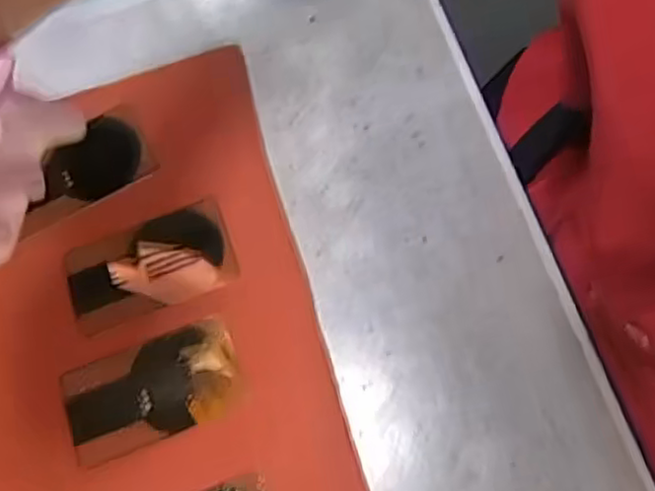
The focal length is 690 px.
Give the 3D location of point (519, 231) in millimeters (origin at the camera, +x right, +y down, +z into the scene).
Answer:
(100, -8, 355)

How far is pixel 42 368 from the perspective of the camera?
357 mm

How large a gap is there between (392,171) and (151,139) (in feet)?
0.446

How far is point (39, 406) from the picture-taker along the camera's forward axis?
13.93 inches

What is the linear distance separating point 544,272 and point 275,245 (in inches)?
5.49

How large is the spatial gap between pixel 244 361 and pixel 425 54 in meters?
0.203

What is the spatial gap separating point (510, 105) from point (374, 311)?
177 millimetres

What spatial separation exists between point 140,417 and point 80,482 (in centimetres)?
3.9

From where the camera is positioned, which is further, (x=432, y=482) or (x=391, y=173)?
(x=391, y=173)

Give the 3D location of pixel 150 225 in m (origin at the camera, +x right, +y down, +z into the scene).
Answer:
(-0.094, -0.011, 0.373)

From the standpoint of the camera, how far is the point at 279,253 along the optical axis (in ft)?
1.192

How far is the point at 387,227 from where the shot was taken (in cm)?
36.7

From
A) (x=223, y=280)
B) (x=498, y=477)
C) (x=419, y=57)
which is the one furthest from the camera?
(x=419, y=57)

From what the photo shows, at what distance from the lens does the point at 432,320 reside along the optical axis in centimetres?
35.0

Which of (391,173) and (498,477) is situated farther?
(391,173)

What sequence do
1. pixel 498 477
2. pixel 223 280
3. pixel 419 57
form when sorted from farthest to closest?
pixel 419 57 > pixel 223 280 > pixel 498 477

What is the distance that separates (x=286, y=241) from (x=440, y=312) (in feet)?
0.291

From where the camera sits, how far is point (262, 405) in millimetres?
338

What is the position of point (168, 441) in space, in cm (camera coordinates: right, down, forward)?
(-7.5, 9.3, 33.7)

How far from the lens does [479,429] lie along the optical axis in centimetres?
33.1

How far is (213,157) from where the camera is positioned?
15.02 inches

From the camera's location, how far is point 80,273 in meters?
0.370

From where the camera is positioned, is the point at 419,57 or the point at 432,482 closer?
the point at 432,482
